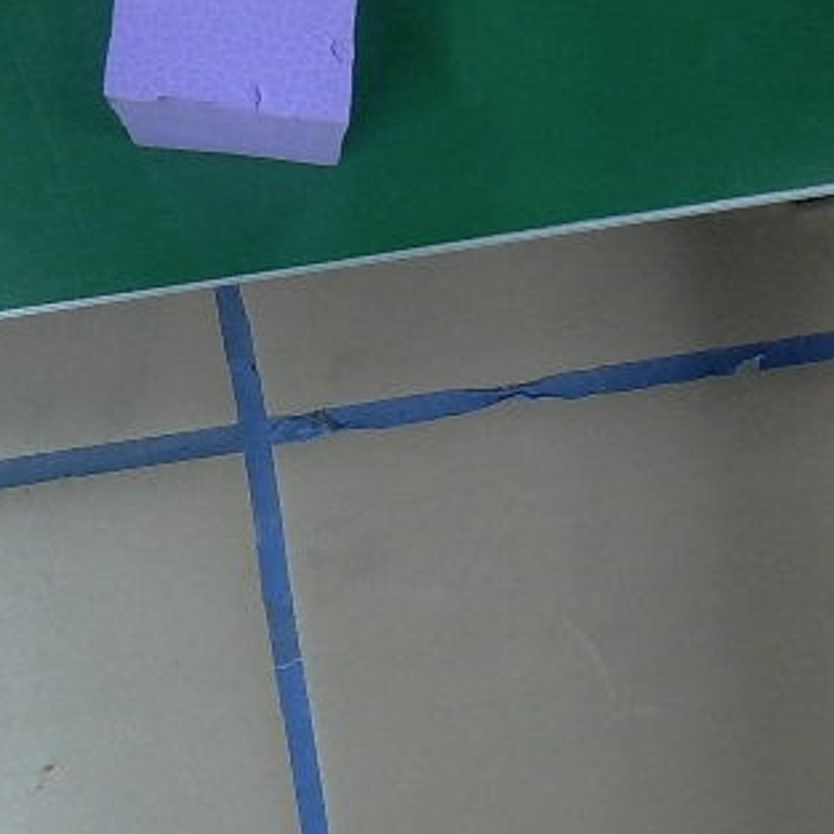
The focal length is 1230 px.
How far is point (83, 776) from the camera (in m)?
0.458
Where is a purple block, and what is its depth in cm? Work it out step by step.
Location: (238, 33)
Edges: (112, 17), (356, 38)
Size in the image = √((356 - 112)² + (38 - 17)²) = 245 px
True size ≈ 6.2 cm
Depth = focal length × true size / size in the image = 1230 × 6.2 / 245 = 31.1 cm
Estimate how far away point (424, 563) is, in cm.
45.0
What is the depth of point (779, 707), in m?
0.463
